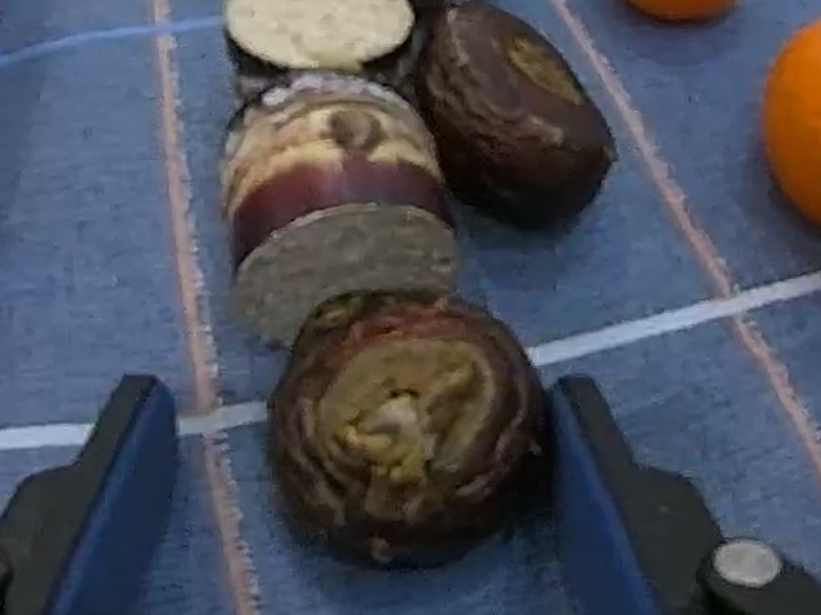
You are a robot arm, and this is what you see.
<question>Tell me the distance from the camera to the dark wrinkled passion fruit.
A) 0.097 m B) 0.054 m</question>
<answer>A) 0.097 m</answer>
<question>To grasp the dark wrinkled passion fruit, what opening width is needed?
A) 0.064 m B) 0.034 m</question>
<answer>B) 0.034 m</answer>
